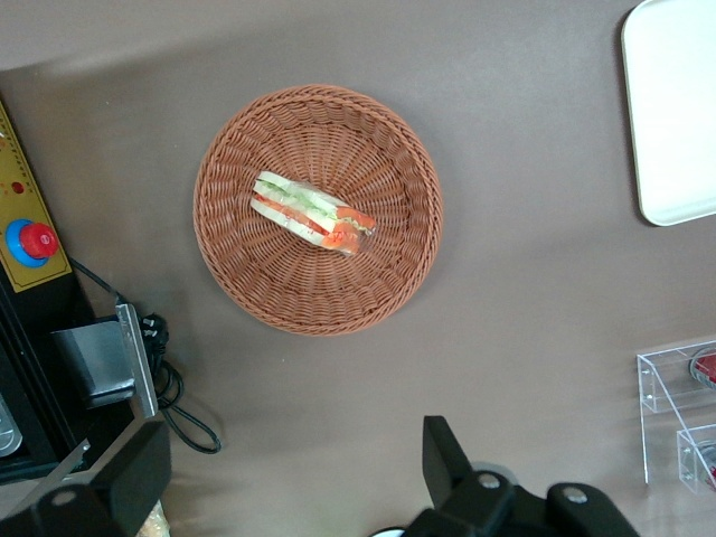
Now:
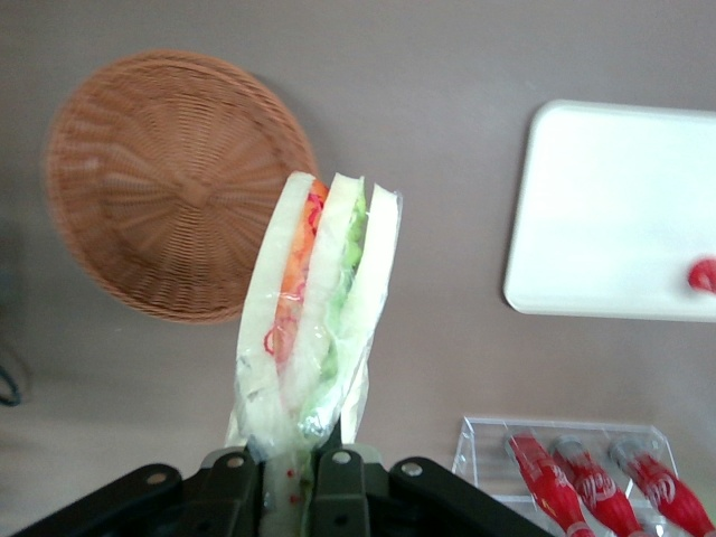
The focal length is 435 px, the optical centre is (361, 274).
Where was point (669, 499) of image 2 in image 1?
out of view
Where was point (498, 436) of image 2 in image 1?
[681, 365]
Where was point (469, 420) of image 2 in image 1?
[644, 356]
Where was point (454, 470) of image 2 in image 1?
[643, 413]
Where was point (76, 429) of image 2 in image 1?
[271, 461]
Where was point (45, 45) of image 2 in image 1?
[167, 132]
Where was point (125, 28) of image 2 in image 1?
[224, 92]
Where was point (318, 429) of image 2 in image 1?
moved
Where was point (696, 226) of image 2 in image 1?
out of view
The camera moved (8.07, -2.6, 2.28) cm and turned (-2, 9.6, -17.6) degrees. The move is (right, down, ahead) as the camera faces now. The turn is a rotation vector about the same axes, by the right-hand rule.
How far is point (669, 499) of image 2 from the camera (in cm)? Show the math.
Same point in image 1: out of view, so can't triangulate
Depth by eye ≈ 57.8 cm
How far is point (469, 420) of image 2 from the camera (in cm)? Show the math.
Same point in image 1: (644, 356)
Lens distortion: small
Without the rotation = (644, 356) rotated by (2, -9.6, 17.6) degrees = (518, 398)
Shift in x = 518 − 469 = 49 px
Pixels from centre = 518 − 361 = 157 px
Depth = (focal length × move right − pixels from centre × move ahead) ÷ shift = (435 × 8.07 − 157 × 2.28) ÷ 49 = (3510.45 − 357.96) ÷ 49 = 3152.49 ÷ 49 = 64.3 cm
